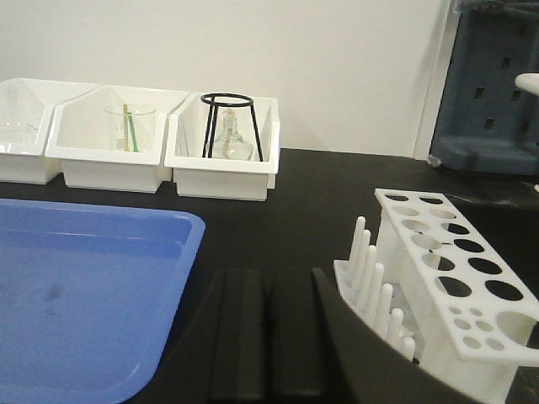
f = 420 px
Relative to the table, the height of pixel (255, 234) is zero centimetres.
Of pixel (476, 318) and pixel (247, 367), pixel (476, 318) is lower.
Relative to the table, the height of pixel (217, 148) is six centimetres.
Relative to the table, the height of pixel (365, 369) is twenty-one centimetres.
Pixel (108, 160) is five centimetres above the table.
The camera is twenty-six centimetres above the table.
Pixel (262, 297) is twenty centimetres above the table.
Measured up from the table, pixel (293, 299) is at twenty centimetres.
